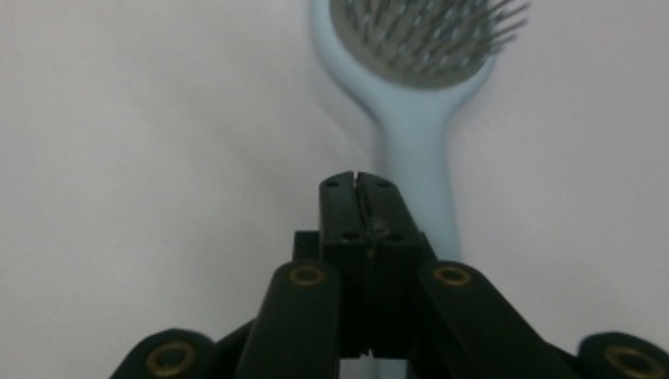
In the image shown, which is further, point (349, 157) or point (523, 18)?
point (523, 18)

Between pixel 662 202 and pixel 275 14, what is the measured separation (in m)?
0.174

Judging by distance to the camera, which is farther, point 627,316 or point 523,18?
point 523,18

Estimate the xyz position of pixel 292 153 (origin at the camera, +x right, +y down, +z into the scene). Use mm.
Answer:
(-15, -13, 150)

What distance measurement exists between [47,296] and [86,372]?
26mm

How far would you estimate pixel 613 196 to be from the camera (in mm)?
173

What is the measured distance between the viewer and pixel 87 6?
14.8cm

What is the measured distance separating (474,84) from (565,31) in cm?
7.0

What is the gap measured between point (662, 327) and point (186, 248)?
0.576ft

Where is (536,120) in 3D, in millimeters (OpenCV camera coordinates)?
(82, -28, 175)

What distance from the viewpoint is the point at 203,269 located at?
0.134 meters

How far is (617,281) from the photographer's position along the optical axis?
164 mm

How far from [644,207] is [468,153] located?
7.7cm

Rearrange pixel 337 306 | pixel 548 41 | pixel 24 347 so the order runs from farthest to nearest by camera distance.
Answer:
pixel 548 41
pixel 24 347
pixel 337 306

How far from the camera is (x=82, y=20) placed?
147mm

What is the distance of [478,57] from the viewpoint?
0.507 feet

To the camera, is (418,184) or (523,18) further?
(523,18)

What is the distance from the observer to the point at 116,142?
139 mm

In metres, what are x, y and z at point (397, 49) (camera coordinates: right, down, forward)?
(0.022, -0.049, 0.147)

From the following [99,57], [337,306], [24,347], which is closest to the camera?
[337,306]

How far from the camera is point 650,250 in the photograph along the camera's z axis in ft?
0.559

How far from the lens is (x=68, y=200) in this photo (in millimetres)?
131

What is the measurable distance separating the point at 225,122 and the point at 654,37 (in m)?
0.199
